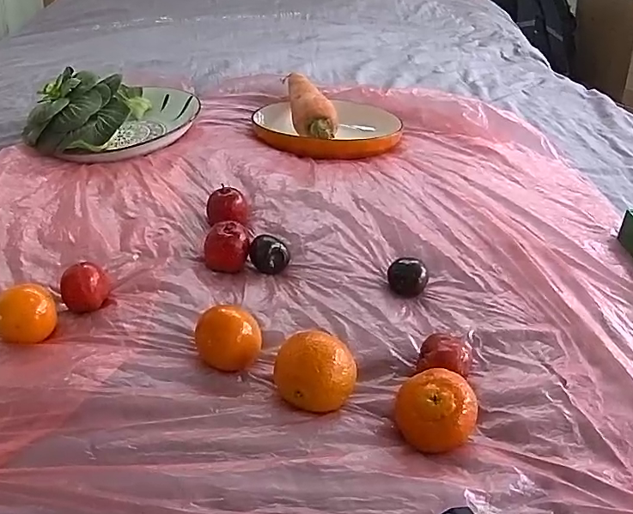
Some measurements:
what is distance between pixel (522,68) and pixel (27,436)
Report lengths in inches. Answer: It comes to 51.3in.
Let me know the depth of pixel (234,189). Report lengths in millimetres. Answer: I'd say 413mm.
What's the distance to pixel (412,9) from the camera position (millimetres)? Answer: Approximately 1373mm.
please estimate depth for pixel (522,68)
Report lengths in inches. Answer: About 46.8in.
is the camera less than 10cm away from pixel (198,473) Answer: nope
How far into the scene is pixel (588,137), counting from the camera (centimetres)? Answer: It's roughly 77.1cm from the lens.
